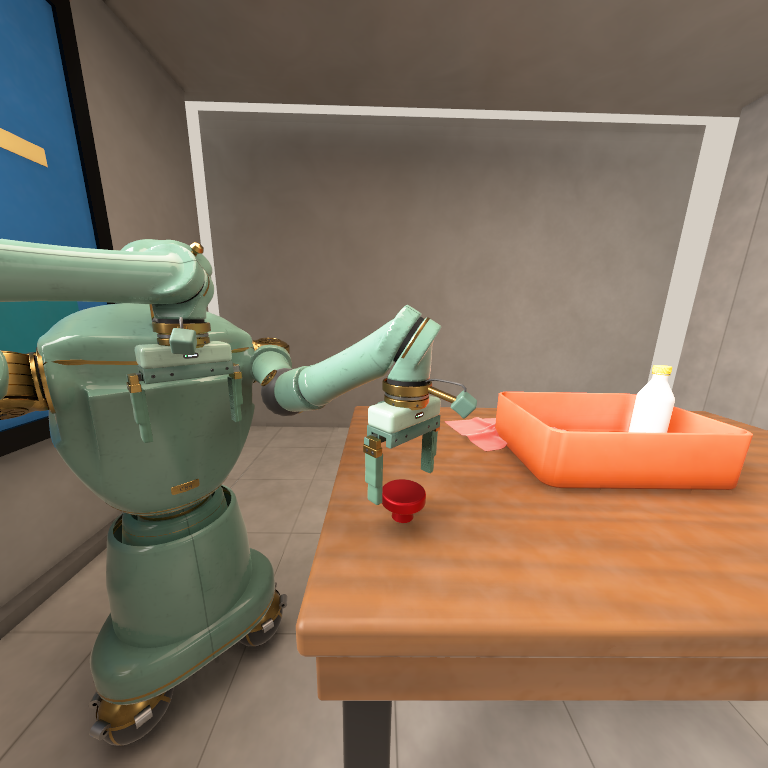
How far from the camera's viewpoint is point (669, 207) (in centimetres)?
253.8

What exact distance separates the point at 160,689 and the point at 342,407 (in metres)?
2.230

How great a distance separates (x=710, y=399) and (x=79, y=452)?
344.9cm

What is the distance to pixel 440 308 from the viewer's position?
2.710 meters

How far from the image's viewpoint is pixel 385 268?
262.7 cm

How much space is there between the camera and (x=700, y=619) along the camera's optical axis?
0.345 meters

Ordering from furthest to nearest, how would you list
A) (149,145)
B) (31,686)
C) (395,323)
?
(149,145)
(31,686)
(395,323)

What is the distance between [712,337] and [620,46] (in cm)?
197.1

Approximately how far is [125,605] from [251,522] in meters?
0.888

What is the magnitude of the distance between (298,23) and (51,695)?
2.861 m

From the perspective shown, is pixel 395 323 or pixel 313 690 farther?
pixel 313 690

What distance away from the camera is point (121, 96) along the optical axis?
154.5 cm

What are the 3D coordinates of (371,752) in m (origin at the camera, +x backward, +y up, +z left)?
(-0.440, -0.536, 0.018)

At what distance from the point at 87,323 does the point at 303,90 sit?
230.9 cm

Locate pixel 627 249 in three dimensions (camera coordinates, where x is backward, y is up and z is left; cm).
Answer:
(-261.2, 116.1, -210.1)

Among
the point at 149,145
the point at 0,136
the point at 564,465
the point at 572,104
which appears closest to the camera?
the point at 564,465

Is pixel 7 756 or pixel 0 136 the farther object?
pixel 0 136

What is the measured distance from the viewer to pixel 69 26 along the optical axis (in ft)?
3.948

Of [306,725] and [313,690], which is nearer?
[306,725]

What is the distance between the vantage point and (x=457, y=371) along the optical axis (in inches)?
112.07

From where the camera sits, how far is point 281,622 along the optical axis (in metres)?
1.108

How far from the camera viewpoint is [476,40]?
1.604 m

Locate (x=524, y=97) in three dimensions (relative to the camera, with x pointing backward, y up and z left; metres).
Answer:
(-2.020, 1.912, -0.938)
